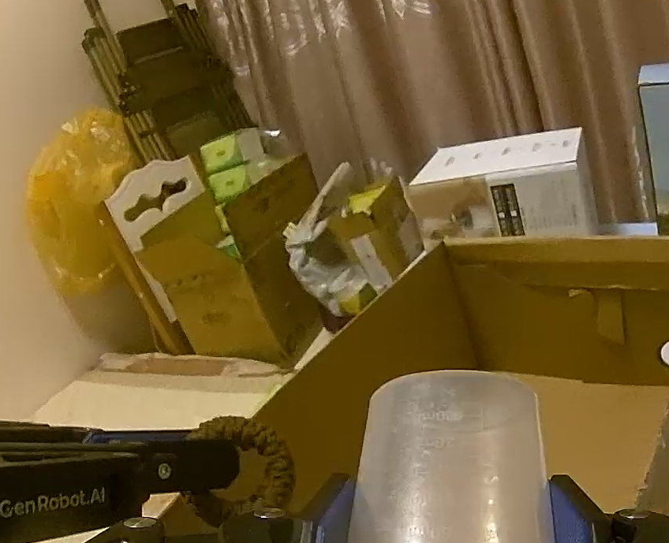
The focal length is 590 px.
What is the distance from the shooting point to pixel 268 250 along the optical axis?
4.242ft

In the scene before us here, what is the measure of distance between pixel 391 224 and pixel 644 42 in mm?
785

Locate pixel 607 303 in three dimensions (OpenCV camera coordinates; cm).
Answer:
(19.3, 2.0, 38.7)

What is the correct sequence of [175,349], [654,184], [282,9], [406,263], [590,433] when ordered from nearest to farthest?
[590,433] < [654,184] < [406,263] < [175,349] < [282,9]

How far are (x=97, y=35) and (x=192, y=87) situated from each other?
393 millimetres

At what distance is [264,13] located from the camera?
1.793 metres

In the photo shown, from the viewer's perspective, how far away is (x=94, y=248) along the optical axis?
58.42 inches

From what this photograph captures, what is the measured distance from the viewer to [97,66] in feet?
5.439

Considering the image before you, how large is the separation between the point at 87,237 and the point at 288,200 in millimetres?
558

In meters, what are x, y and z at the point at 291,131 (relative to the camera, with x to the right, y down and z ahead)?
(-0.154, -0.469, 1.940)

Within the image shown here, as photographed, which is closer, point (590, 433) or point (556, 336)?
point (590, 433)

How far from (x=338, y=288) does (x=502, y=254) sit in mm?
797

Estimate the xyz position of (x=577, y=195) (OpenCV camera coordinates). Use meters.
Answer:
(0.233, -0.079, 0.537)

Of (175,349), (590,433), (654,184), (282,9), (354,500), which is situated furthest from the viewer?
(282,9)

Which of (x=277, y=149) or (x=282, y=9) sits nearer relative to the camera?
(x=277, y=149)

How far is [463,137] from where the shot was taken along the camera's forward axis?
1.621 meters

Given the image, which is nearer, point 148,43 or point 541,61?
point 541,61

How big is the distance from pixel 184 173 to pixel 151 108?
32.1cm

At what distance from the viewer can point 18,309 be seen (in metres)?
1.484

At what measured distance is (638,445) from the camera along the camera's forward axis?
0.349 metres

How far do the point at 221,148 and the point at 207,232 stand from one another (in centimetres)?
22.0

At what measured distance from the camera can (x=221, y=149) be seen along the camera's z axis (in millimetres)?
1499

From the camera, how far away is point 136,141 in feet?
5.499
